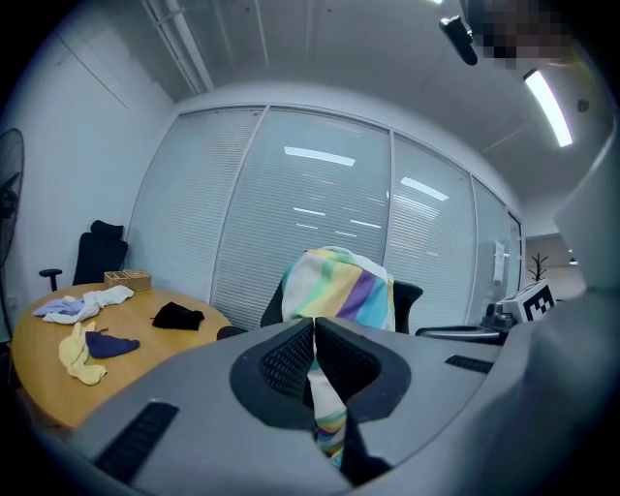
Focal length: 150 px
(1) pixel (x=377, y=277) further from lens than pixel (x=281, y=162)
Solution: no
(2) How far is pixel (x=246, y=174) beyond the clothing @ (x=342, y=286) as seen from the camera? Measure in cm. Number only.
Solution: 75.0
(3) Give the depth of pixel (x=342, y=133) relative to the camera. Measure in cm. Number only.
Solution: 98.6
(4) Is pixel (x=267, y=251) nearer the camera than pixel (x=378, y=332), or is it the reverse?
Solution: pixel (x=378, y=332)
(5) What's the spatial distance between pixel (x=267, y=251) and pixel (x=378, y=332)? Measure in cm. Number only.
Solution: 84.9
(6) Give me the depth of pixel (x=288, y=144). Measure in cm. Number only.
Solution: 94.6
